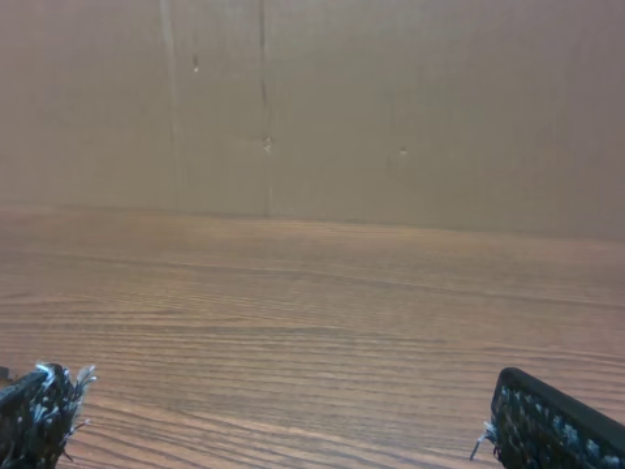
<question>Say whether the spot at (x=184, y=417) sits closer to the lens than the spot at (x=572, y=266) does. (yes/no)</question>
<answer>yes</answer>
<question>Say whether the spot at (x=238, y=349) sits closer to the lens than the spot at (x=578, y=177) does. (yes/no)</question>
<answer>yes</answer>
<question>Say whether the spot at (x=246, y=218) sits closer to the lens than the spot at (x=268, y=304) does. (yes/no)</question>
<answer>no</answer>
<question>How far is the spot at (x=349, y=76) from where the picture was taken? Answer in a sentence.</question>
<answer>Measured from the camera, the spot at (x=349, y=76) is 21.9 in away.</answer>
